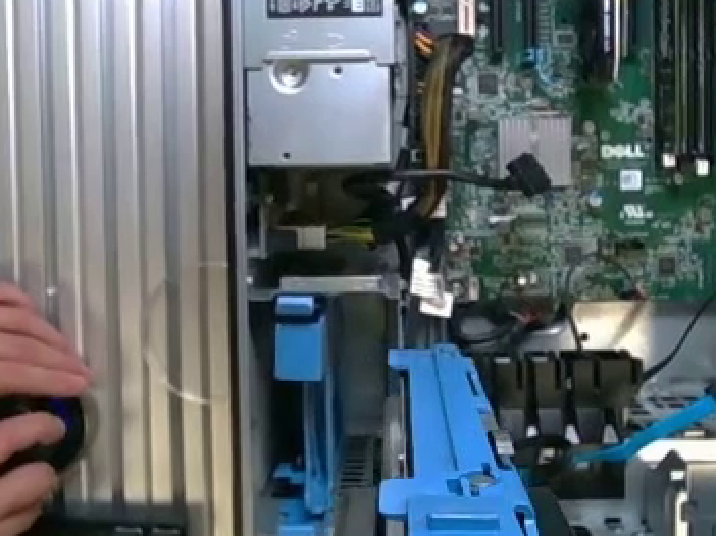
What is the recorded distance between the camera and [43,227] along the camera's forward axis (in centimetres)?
53.8

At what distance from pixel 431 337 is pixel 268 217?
0.17 m

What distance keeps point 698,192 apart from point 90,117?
394mm

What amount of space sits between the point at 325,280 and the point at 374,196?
14.7 cm

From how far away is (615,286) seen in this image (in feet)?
1.64

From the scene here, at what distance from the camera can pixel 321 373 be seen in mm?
372

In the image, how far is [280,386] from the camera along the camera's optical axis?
421 mm

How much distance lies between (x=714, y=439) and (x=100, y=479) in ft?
1.27

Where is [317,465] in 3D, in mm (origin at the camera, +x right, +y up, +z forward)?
(-20, -98, 411)

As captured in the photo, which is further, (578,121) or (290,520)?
(578,121)

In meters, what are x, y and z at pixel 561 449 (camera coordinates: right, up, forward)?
(0.098, -0.087, 0.390)

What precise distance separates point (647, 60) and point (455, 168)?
13.7cm

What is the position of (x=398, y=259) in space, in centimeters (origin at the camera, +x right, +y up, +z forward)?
(2.4, 0.5, 46.9)

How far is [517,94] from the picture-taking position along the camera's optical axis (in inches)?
19.26

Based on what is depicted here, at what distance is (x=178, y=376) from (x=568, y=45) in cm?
33.0

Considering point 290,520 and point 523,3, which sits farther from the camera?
point 523,3

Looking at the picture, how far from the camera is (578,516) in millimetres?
431

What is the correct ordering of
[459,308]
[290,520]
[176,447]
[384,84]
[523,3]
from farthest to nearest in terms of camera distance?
1. [176,447]
2. [459,308]
3. [523,3]
4. [290,520]
5. [384,84]

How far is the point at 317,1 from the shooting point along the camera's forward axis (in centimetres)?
34.4

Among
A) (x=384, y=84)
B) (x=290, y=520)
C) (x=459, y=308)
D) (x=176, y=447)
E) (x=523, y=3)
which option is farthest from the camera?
(x=176, y=447)

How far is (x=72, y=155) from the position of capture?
1.746 ft

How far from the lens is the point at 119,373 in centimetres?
54.5

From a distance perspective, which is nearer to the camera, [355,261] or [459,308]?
[355,261]
